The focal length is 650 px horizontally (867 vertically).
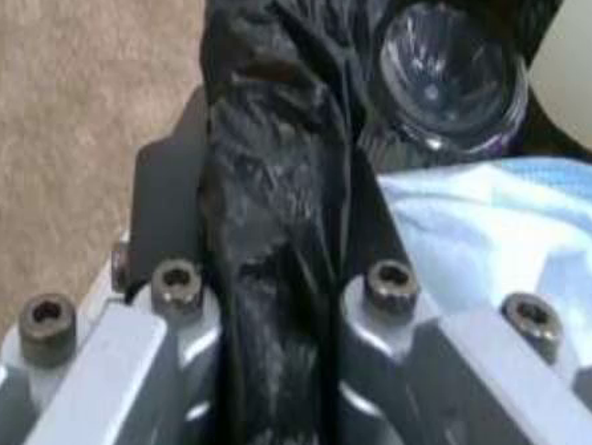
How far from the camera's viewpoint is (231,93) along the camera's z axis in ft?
0.321

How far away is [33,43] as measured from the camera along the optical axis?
554 millimetres

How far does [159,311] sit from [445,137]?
114 mm

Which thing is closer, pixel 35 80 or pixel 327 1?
pixel 327 1

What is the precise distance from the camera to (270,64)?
100 millimetres

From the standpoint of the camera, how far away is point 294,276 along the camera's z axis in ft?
0.307

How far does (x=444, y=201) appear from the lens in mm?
168

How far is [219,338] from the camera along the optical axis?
0.090 m

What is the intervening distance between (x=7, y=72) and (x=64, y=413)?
0.525 meters

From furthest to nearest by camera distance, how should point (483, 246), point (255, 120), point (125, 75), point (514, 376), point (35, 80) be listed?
point (125, 75) > point (35, 80) > point (483, 246) > point (255, 120) > point (514, 376)

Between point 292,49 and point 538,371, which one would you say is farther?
point 292,49

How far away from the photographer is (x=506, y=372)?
0.078m

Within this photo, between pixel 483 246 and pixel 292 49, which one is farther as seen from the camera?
pixel 483 246

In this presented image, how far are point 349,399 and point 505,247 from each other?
0.280 ft

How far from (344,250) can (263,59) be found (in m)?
0.025

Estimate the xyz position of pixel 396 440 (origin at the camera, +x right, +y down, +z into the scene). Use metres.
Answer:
(0.013, 0.022, 0.094)

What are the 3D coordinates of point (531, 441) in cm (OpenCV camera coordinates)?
(2.3, 1.6, 7.1)

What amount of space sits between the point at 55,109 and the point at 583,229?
1.585 feet

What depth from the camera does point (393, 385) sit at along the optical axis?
0.299 ft

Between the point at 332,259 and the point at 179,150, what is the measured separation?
1.22 inches

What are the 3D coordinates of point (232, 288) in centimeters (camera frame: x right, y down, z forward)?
(-0.9, 0.7, 9.1)

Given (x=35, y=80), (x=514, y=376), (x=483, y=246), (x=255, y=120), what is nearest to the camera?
(x=514, y=376)

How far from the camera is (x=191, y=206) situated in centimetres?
10.3
